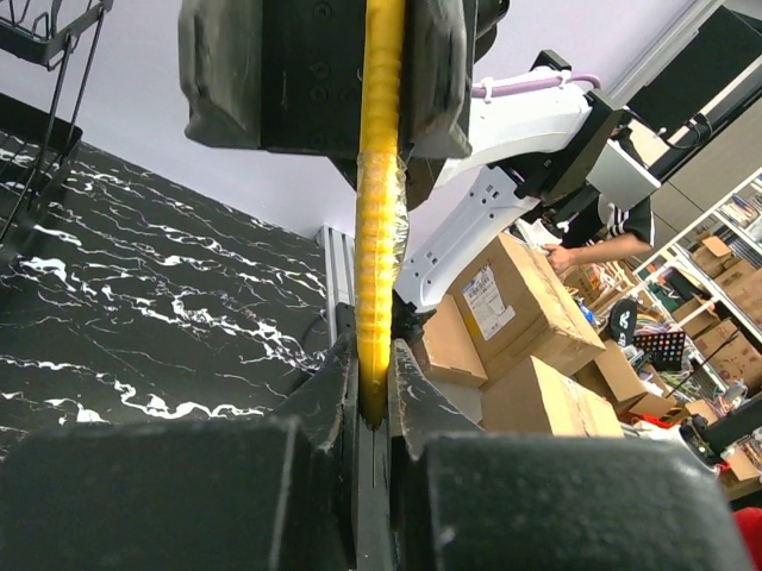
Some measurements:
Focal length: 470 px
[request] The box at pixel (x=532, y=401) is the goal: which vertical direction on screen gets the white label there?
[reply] down
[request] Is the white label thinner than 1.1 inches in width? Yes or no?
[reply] no
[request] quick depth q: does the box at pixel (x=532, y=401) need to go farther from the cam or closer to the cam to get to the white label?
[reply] farther
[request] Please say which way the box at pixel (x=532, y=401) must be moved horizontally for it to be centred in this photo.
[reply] left
